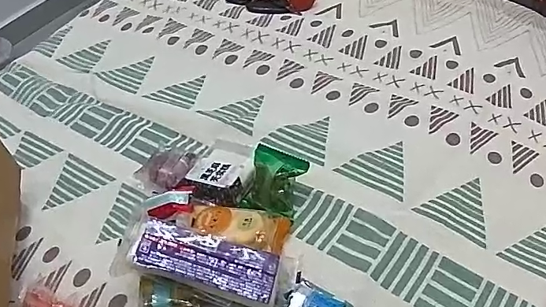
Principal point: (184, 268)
Where in 3D space is the purple snack pack, relative to the camera? Use the camera axes x right, y up, z forward and give the answer in centimetres. (3.3, -2.4, 41.3)
Write the position of the green packet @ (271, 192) relative to the camera as x, y, z, in centimetres, using the axes x right, y up, z forward. (6.6, 3.8, 46.8)
